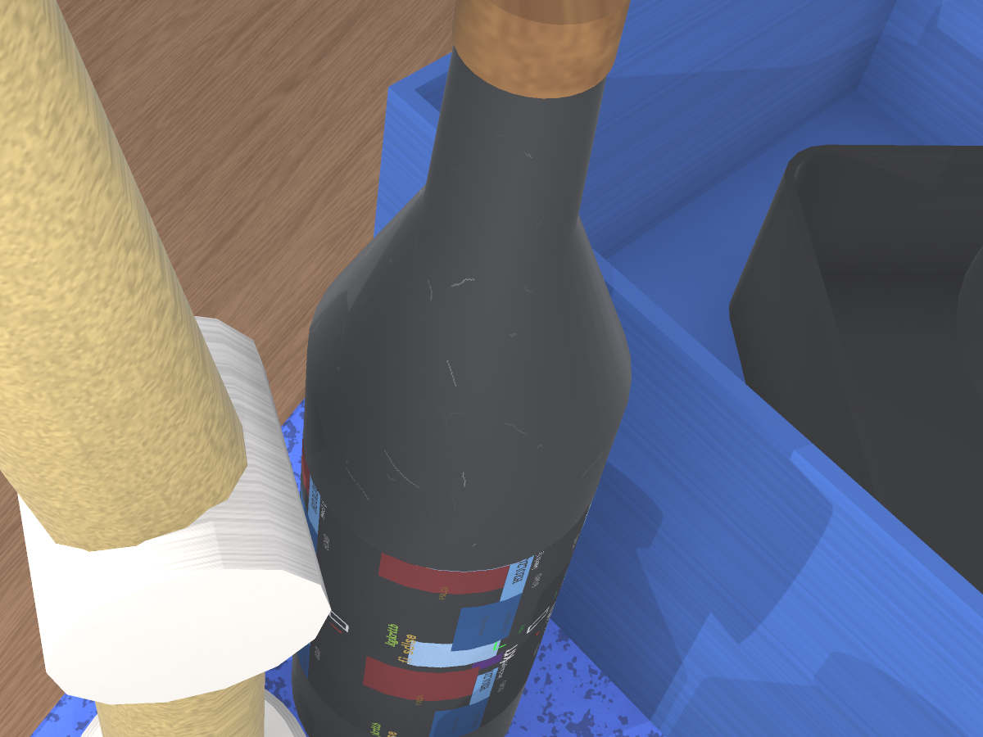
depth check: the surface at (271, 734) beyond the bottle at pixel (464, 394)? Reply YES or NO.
YES

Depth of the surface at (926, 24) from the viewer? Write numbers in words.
Six hundred forty-three millimetres

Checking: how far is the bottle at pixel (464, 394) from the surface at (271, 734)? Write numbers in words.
One hundred seventy-nine millimetres

